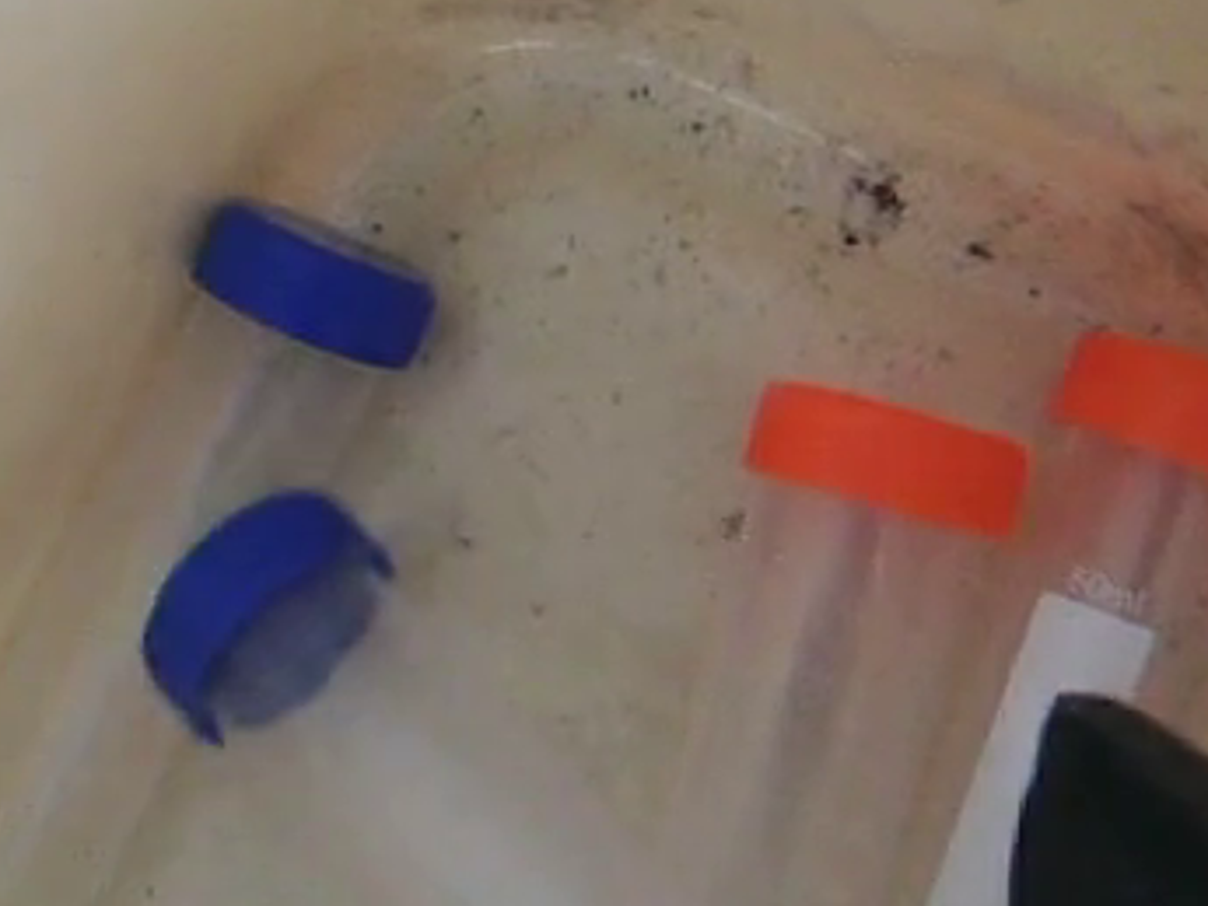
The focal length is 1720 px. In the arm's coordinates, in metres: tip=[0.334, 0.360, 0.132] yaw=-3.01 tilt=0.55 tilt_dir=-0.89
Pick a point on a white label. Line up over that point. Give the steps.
White label: pixel (1006, 781)
Where the gripper would land: (694, 685)
Gap right in the image: about 0.038 m
Gap up in the image: about 0.005 m (measured parallel to the ground, though from here the point appears below the landing spot)
Image right, in the arm's axes = (cos(yaw), sin(yaw)) = (cos(-3.01), sin(-3.01)) = (-0.991, -0.131)
Image up, in the arm's axes = (-sin(yaw), cos(yaw)) = (0.131, -0.991)
Move = gap right * image right + gap up * image up = 0.038 * (-0.991, -0.131) + 0.005 * (0.131, -0.991) = (-0.037, -0.010) m
Goal = tip + move = (0.334, 0.360) + (-0.037, -0.010) = (0.297, 0.350) m
Distance to move = sqrt((-0.037)^2 + (-0.010)^2) = 0.038 m
Lined up already (within 0.02 m)? 0.038 >= 0.02, so no
